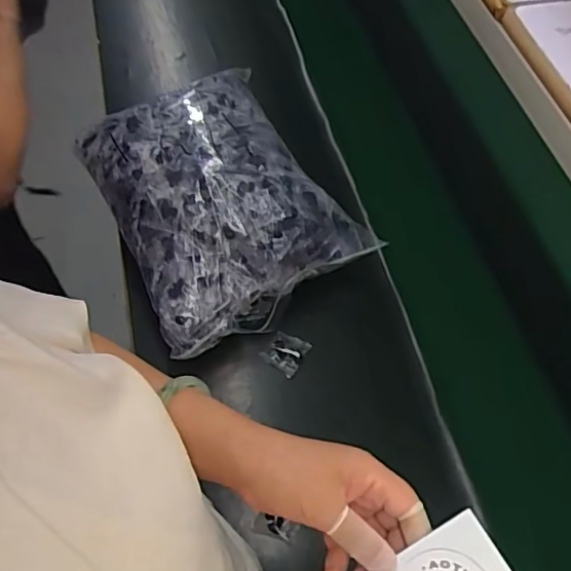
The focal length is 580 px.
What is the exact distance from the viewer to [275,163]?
791 millimetres

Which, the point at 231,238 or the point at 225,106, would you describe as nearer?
the point at 231,238

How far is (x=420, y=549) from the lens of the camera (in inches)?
13.75

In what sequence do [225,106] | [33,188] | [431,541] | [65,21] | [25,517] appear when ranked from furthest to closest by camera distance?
[65,21] > [33,188] > [225,106] > [431,541] > [25,517]

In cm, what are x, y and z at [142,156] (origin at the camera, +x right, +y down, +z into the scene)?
(-19.8, -17.8, 80.7)

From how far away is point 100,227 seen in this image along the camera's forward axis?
1.028 metres

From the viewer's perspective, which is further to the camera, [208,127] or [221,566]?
[208,127]

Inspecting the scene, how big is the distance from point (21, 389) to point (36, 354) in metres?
0.020

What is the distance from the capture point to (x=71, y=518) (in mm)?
266

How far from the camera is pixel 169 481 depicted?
0.326 metres

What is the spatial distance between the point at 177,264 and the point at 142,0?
77.4 cm

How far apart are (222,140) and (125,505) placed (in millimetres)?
594

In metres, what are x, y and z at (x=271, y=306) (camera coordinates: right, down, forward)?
(-0.019, 0.029, 0.792)

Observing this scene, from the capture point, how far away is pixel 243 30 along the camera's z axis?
3.998ft

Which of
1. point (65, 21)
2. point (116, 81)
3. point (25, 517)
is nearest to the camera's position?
point (25, 517)

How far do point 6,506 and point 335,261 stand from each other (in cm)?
59.5

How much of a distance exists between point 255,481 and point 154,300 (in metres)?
0.445

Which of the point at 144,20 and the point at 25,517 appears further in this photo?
the point at 144,20

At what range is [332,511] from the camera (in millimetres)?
346

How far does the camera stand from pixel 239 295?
76.2cm

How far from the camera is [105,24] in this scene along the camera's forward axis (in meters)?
1.182

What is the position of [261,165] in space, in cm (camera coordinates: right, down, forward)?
(-3.2, -15.9, 77.6)
